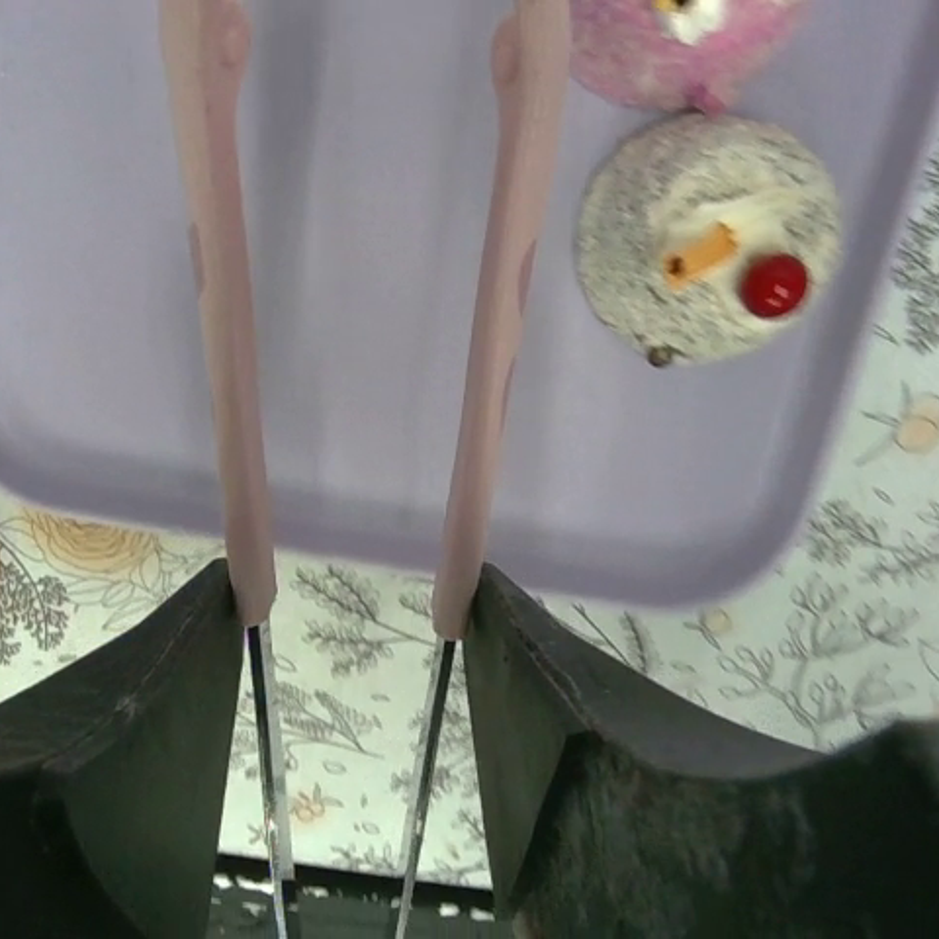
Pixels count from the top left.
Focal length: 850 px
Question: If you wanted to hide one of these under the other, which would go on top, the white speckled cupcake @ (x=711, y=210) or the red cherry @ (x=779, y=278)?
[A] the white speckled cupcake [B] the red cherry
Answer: [A]

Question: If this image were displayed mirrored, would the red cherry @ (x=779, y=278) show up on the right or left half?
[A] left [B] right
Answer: [A]

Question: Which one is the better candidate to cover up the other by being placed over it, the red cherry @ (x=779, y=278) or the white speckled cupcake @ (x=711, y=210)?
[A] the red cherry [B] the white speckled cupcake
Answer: [B]

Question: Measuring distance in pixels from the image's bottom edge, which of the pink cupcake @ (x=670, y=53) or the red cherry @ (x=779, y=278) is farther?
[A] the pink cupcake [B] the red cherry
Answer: [A]

